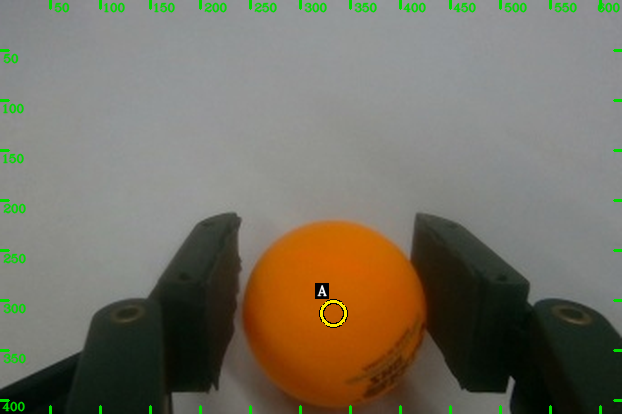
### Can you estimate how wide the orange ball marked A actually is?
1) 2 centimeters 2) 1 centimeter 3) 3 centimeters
3) 3 centimeters

